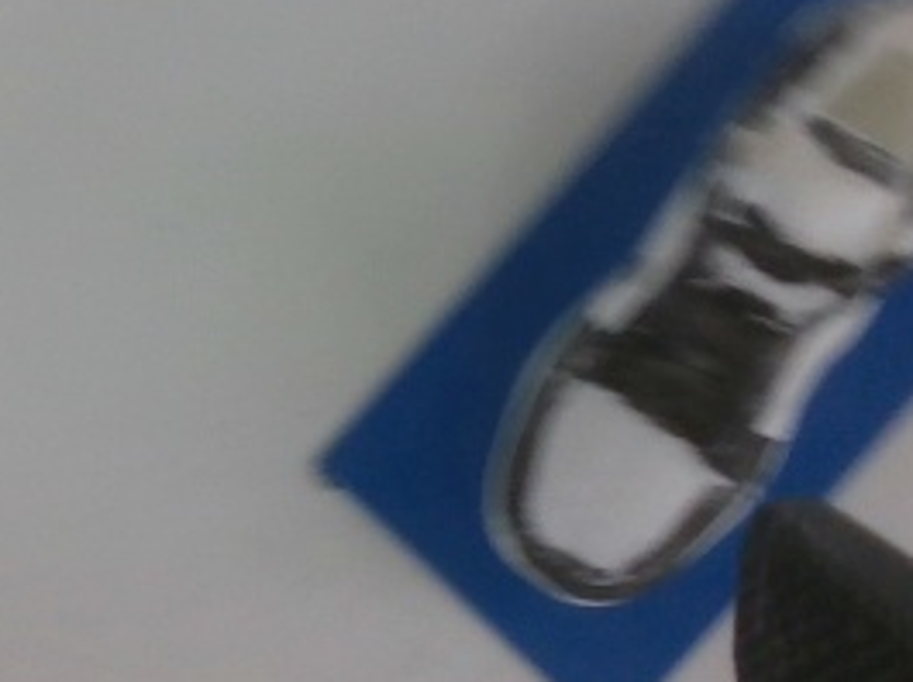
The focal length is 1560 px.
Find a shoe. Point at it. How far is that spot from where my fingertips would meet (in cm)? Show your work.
Where the fingertips would meet: at (290, 623), depth ≈ 11.9 cm
Shoe: at (725, 294), depth ≈ 33.4 cm
Forward = object depth − fingertip depth = 33.4 − 11.9 = 21.5 cm
Right of the fingertips ≈ 10.0 cm
Down from the fingertips ≈ -1.9 cm
Distance = √(forward² + right² + down²) = √(21.5² + 10.0² + (-1.9)²) = 23.8 cm
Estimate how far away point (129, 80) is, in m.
0.43
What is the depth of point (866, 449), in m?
0.37
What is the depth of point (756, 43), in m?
0.40
